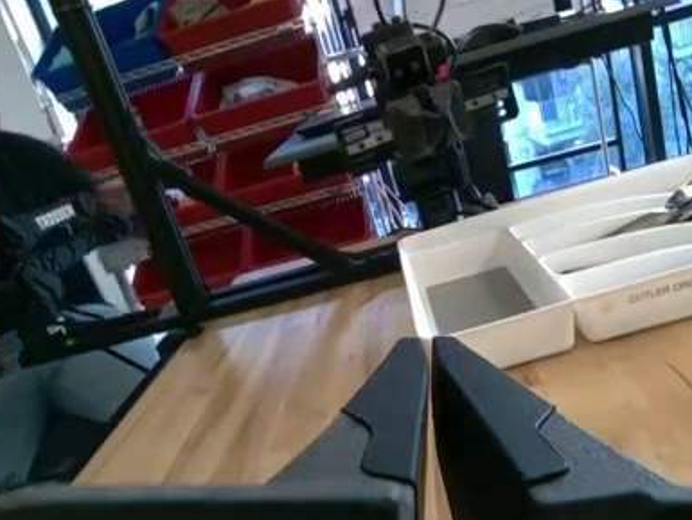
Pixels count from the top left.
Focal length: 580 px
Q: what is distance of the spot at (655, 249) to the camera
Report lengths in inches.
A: about 20.3 inches
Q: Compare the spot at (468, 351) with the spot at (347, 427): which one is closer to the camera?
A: the spot at (347, 427)
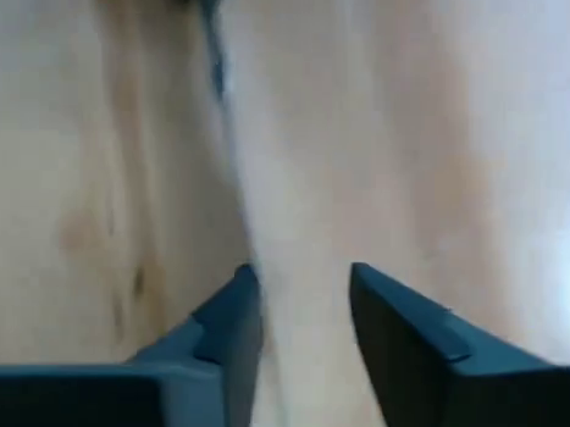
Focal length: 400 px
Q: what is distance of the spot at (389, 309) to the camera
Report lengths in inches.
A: about 3.1 inches
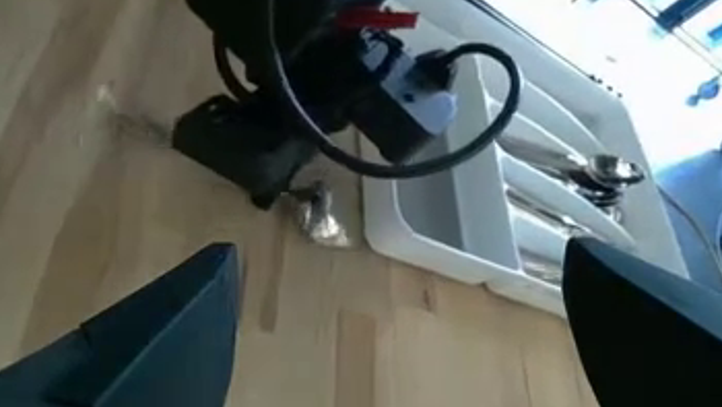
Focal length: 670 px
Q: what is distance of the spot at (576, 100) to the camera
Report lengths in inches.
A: about 29.9 inches
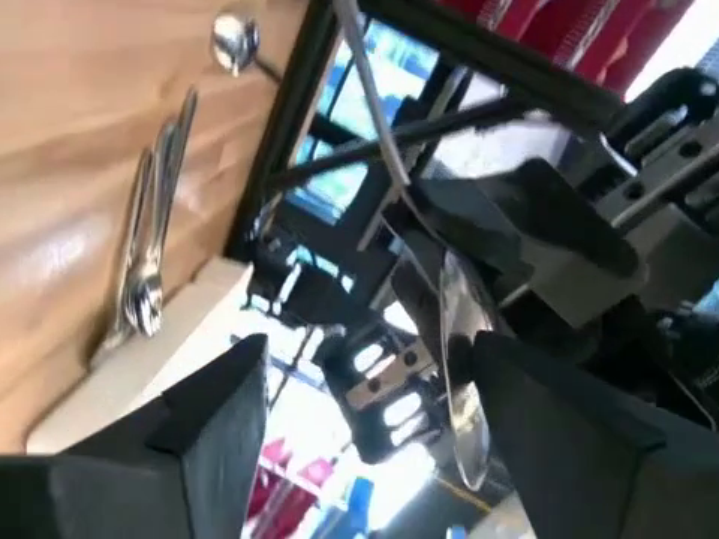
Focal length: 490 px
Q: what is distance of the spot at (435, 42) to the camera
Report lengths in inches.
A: about 17.4 inches
